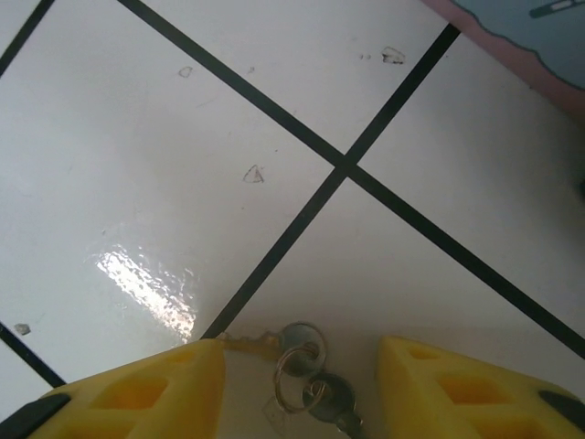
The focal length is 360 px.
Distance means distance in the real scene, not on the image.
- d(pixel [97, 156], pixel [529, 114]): 117 mm.
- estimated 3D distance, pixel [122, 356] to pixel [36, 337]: 27 mm.
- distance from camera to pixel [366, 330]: 94 mm.
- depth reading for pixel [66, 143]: 104 mm.
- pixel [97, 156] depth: 103 mm.
